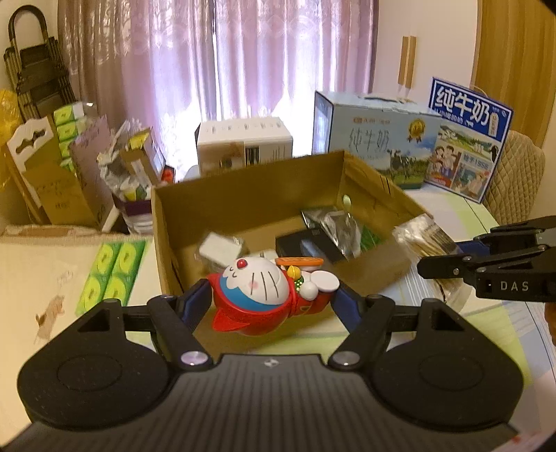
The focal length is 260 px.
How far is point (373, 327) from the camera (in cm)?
7.5
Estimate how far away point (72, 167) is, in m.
0.736
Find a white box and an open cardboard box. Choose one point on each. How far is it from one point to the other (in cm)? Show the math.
White box: at (243, 143), depth: about 44.4 cm
Open cardboard box: at (250, 195), depth: about 40.7 cm
Gap in the image plane: about 9.9 cm
Depth gap = 44.4 - 40.7 = 3.7 cm
Total distance = sqrt(gap in the image plane^2 + depth gap^2) = sqrt(9.9^2 + 3.7^2) = 10.6 cm
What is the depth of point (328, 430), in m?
0.037
